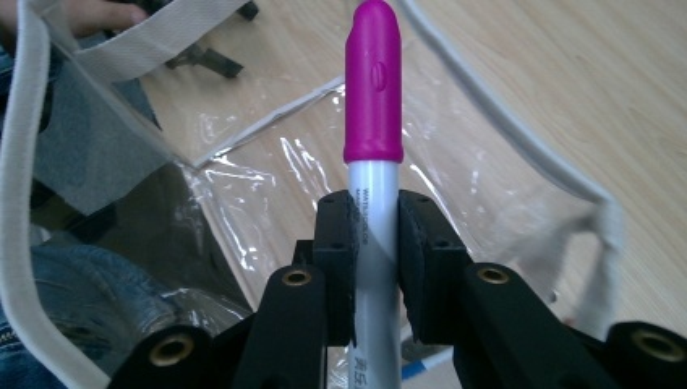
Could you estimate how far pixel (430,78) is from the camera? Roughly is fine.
15 in
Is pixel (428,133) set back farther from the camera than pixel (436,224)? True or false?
true
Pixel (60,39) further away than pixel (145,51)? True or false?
false
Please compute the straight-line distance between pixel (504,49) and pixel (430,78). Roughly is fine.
4 in
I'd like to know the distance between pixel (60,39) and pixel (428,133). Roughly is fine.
11 in
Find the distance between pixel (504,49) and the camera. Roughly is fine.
15 in
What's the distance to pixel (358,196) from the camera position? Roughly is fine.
4 in
